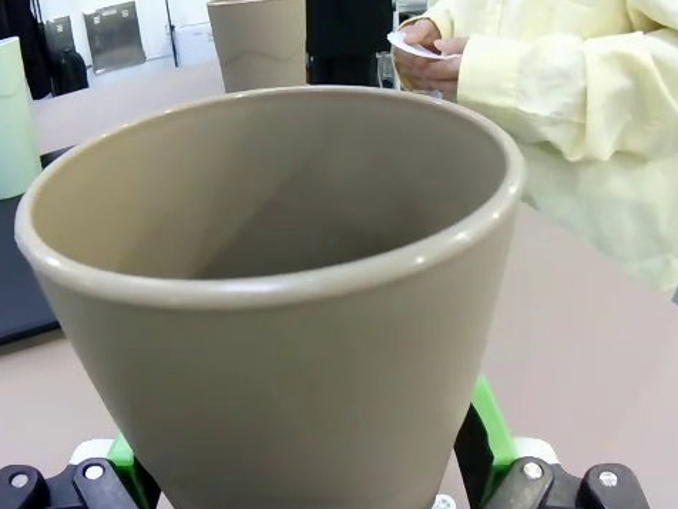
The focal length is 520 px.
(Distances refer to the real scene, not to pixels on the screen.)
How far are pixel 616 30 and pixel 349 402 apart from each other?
53.3cm

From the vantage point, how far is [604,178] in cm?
49.1

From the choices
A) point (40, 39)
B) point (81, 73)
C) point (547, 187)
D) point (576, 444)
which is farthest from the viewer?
point (81, 73)

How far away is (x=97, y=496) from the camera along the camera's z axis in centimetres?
8.5

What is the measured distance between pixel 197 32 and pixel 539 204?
3.739 metres

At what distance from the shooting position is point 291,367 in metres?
0.062

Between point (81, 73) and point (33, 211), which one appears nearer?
point (33, 211)

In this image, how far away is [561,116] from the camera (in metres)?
0.457

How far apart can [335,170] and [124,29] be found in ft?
13.672

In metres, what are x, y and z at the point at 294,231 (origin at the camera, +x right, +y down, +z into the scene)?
(-0.011, -0.006, 0.125)

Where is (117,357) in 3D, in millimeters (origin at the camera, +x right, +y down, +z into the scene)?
(-29, 14, 64)

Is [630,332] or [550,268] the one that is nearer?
[630,332]

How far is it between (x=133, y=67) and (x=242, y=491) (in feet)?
13.998

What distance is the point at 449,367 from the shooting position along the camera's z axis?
0.073 m

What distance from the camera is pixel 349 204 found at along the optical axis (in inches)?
4.74

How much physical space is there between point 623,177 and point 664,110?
9.3 cm

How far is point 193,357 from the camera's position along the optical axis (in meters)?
0.061

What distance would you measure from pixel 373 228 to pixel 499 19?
1.673 ft

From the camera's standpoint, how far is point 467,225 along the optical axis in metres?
0.064

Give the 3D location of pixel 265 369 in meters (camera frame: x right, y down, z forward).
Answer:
(-0.009, 0.014, 0.061)

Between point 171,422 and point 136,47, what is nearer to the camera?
point 171,422

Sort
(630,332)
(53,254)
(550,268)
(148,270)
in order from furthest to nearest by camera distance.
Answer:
(550,268), (630,332), (148,270), (53,254)

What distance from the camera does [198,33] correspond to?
11.922ft
